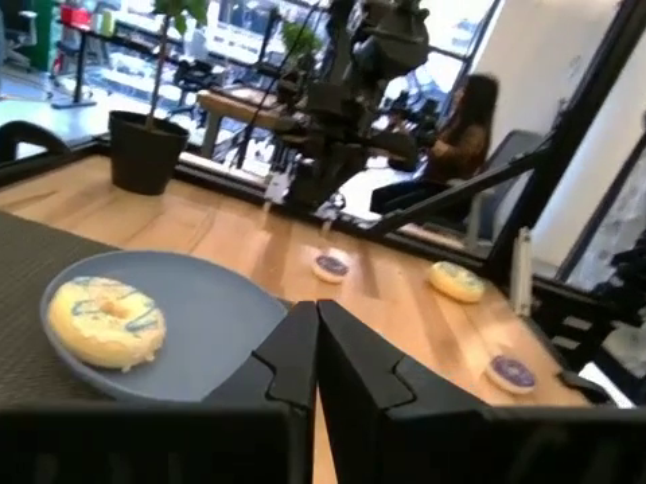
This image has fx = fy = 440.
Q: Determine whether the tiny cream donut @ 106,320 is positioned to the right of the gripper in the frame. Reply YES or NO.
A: NO.
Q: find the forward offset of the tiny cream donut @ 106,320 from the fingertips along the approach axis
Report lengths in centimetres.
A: 16.5 centimetres ahead.
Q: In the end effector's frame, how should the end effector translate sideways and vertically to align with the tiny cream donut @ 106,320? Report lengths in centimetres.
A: It's 12.9 centimetres left and 9.4 centimetres down in the gripper's frame.
